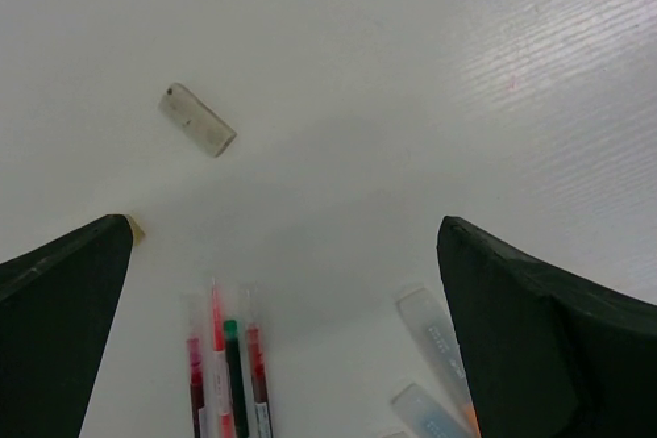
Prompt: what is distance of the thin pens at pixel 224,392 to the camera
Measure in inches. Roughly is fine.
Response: 14 in

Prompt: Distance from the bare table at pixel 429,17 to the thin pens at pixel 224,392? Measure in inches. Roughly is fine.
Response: 11 in

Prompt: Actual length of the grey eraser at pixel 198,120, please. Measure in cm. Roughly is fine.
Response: 6 cm

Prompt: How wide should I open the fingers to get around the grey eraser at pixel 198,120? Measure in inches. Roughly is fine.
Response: 1 in

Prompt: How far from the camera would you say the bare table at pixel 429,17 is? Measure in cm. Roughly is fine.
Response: 31 cm

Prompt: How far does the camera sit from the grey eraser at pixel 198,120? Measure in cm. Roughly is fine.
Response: 34 cm

